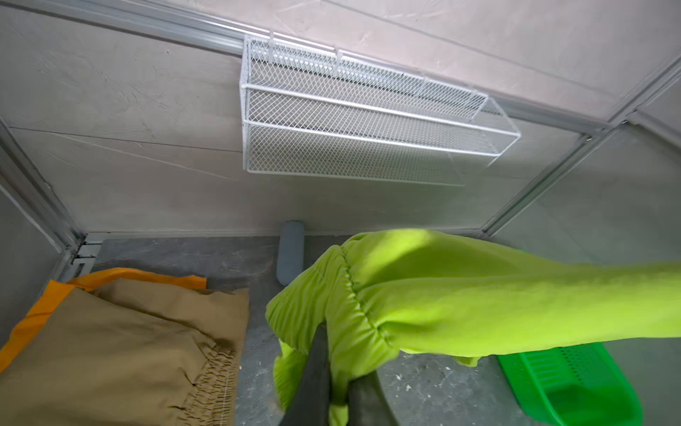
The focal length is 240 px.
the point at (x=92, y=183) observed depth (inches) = 17.4
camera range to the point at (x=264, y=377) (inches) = 17.0
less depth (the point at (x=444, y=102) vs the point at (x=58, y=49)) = point at (x=58, y=49)
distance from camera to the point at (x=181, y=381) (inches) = 13.3
